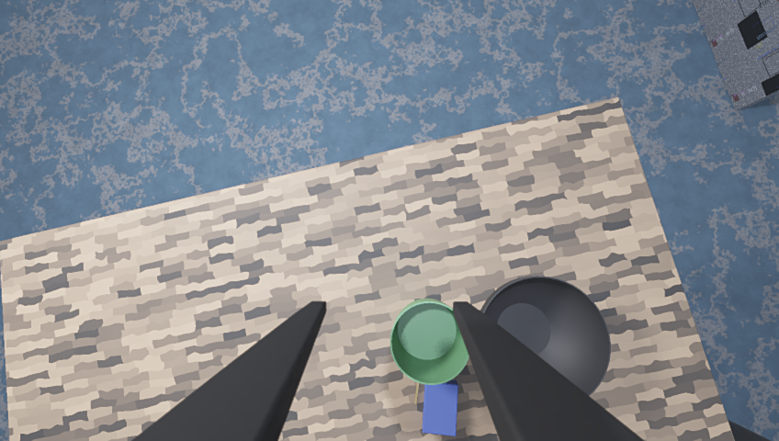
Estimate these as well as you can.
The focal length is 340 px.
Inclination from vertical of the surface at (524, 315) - 90 degrees
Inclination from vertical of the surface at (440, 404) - 90 degrees
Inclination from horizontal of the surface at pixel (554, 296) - 51 degrees
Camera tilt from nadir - 8 degrees
